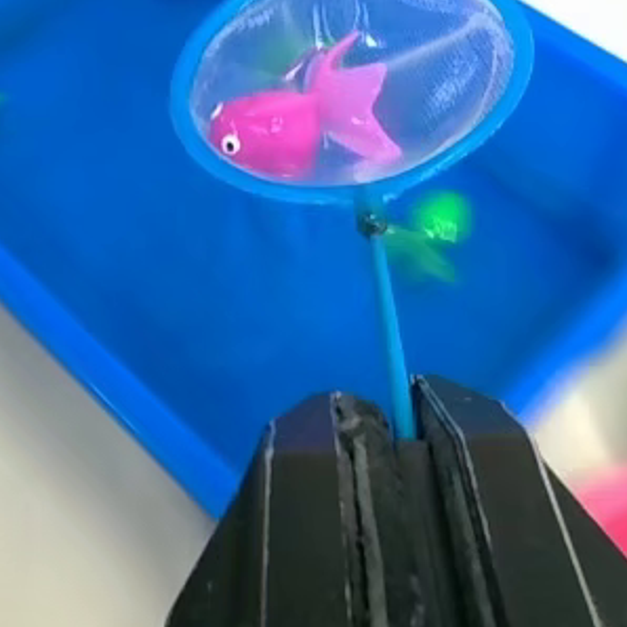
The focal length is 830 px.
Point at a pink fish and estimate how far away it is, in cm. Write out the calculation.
Position in the image: (270, 133)
Edges: (243, 166), (380, 92)
Apparent size = sqrt((380 - 243)^2 + (166 - 92)^2) = 156 px
Physical size ≈ 3.3 cm
Distance from the camera = focal length * physical size / apparent size = 830 * 3.3 / 156 = 17.6 cm
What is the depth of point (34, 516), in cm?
26.6
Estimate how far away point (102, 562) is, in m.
0.259
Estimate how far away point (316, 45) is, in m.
0.183
